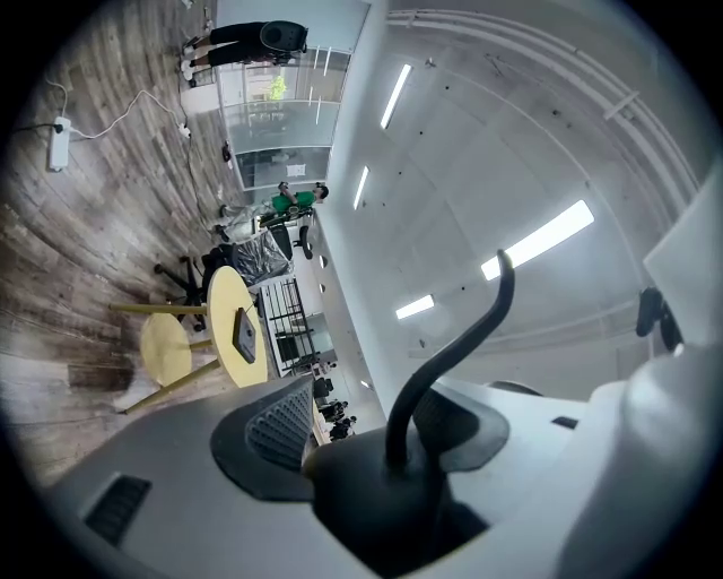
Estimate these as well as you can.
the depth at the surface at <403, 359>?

That's 447.7 cm.

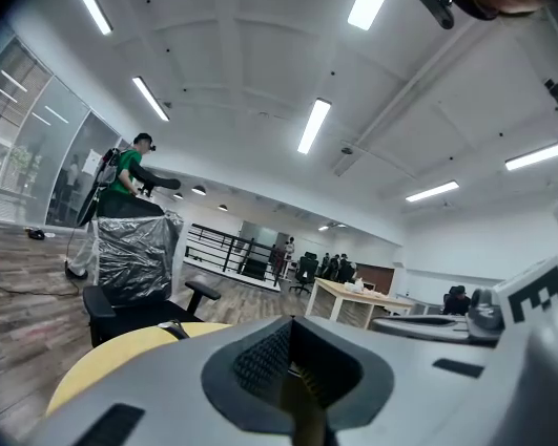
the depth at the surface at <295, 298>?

That's 328.0 cm.

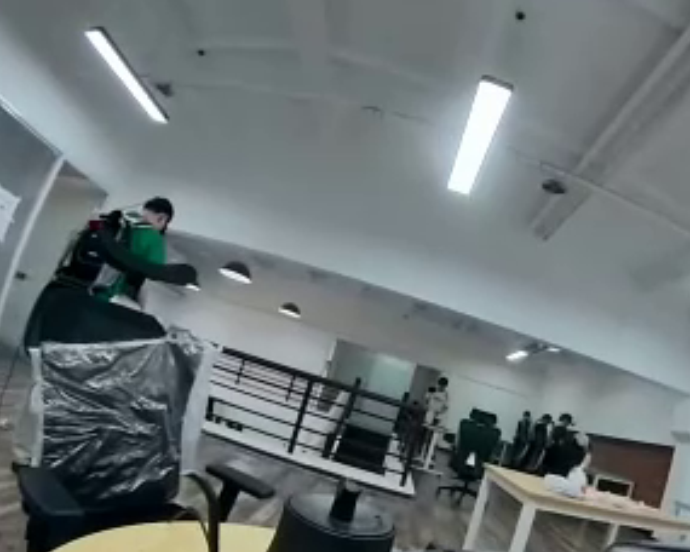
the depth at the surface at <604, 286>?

That's 374.4 cm.

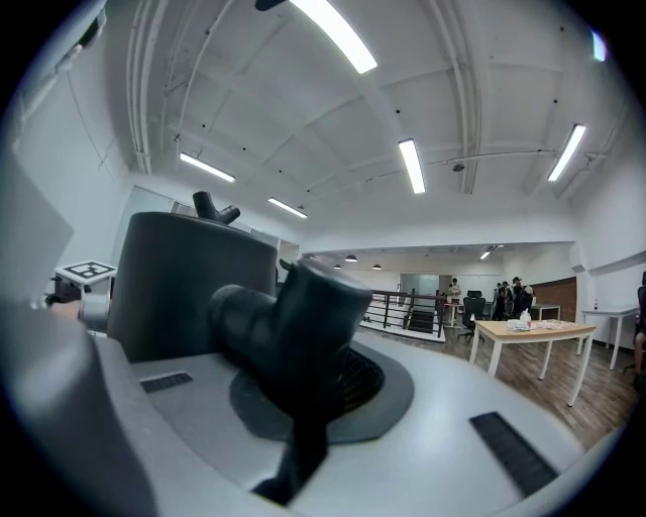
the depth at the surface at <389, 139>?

That's 230.1 cm.

